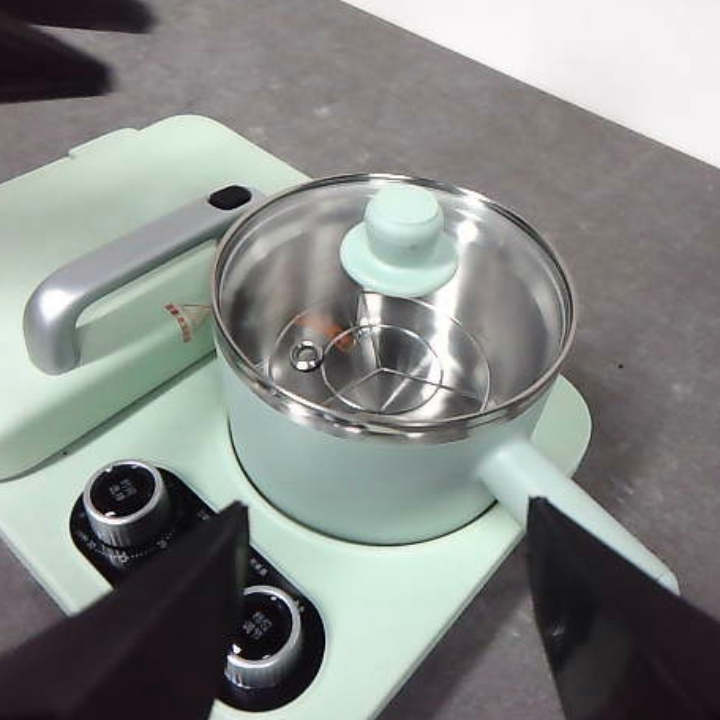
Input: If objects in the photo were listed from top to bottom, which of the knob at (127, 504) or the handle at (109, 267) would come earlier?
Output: The handle.
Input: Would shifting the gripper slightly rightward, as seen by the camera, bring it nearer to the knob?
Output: No.
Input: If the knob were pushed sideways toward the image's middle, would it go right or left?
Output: Right.
